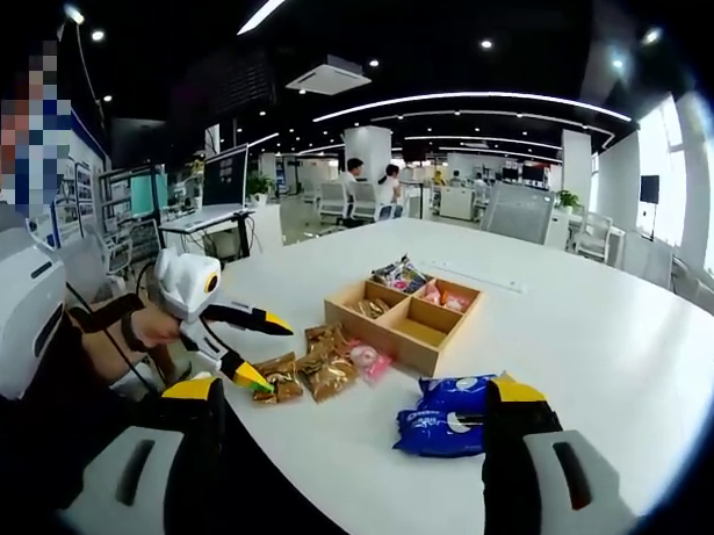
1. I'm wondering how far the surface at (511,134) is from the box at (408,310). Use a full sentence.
A string stretched from the box at (408,310) to the surface at (511,134) would measure 674.3cm.
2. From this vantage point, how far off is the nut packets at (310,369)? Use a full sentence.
The picture puts the nut packets at (310,369) at a depth of 28.7cm.
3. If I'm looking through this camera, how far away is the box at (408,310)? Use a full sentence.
The camera sees the box at (408,310) at a depth of 40.5cm.
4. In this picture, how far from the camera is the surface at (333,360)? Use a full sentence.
The surface at (333,360) appears at a camera distance of 29.9cm.
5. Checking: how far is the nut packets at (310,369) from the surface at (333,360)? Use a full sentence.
A straight line from the nut packets at (310,369) to the surface at (333,360) would be 3.3cm long.
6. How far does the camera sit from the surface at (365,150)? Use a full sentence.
The surface at (365,150) appears at a camera distance of 517.9cm.
